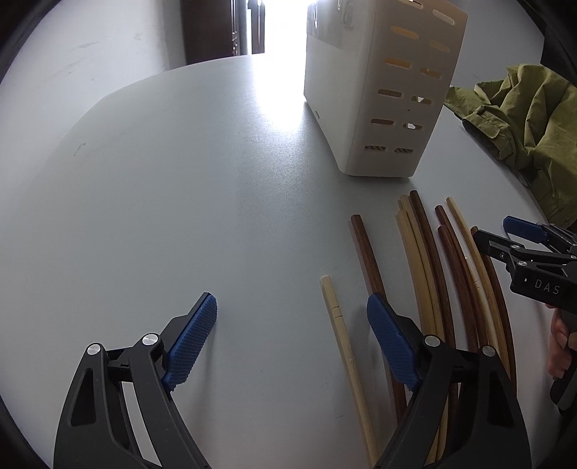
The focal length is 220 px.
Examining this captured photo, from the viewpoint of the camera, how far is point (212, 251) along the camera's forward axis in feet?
0.451

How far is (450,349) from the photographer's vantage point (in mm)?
61

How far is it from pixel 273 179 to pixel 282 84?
26.8 cm

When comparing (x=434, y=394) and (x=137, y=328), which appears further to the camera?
(x=137, y=328)

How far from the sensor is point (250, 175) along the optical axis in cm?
17.9

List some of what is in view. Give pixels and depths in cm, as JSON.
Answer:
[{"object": "cream slotted utensil holder", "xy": [382, 90], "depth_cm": 11.2}]

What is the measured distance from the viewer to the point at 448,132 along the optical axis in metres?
0.275

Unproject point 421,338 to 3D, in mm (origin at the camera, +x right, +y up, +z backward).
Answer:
(52, -41, -73)

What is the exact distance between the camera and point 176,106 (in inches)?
10.99

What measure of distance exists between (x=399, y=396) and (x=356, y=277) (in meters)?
0.078

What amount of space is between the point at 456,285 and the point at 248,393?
0.153 metres

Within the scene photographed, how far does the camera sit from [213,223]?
0.150 meters

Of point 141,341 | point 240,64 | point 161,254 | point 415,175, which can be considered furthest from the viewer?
point 240,64

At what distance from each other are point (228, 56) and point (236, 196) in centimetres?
216.6

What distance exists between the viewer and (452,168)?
0.689 feet

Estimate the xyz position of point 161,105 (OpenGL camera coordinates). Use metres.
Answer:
(-0.233, 0.236, -0.290)

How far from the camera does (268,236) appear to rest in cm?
14.5

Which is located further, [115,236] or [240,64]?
[240,64]
